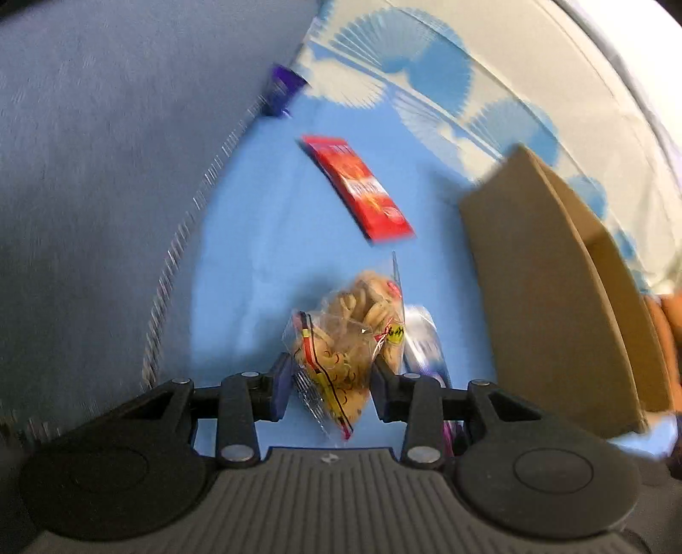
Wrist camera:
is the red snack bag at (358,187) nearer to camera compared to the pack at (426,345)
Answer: Nope.
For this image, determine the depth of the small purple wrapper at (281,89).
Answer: 26.5 centimetres.
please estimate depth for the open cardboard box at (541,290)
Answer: 24.0 centimetres.
